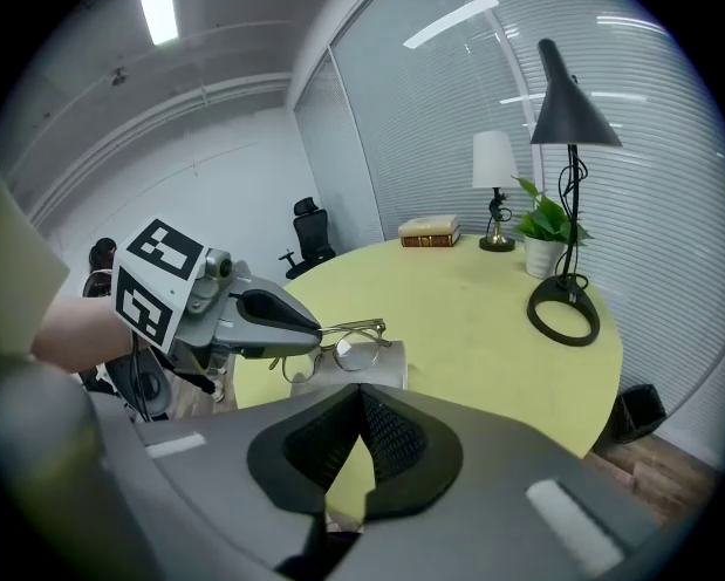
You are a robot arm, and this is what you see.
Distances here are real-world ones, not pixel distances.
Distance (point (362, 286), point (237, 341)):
422 mm
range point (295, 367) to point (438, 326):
271 mm
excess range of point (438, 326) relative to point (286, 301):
119 mm
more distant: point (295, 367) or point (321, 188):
point (321, 188)
